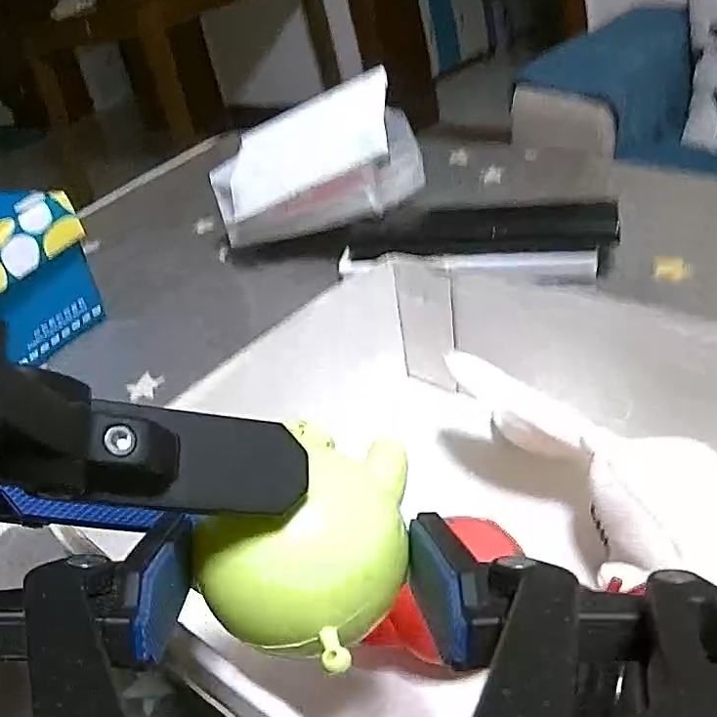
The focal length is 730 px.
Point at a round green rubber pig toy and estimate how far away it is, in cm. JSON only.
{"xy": [300, 582], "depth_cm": 12.6}
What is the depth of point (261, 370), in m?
0.289
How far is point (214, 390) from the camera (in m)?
0.275
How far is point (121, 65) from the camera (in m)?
3.744
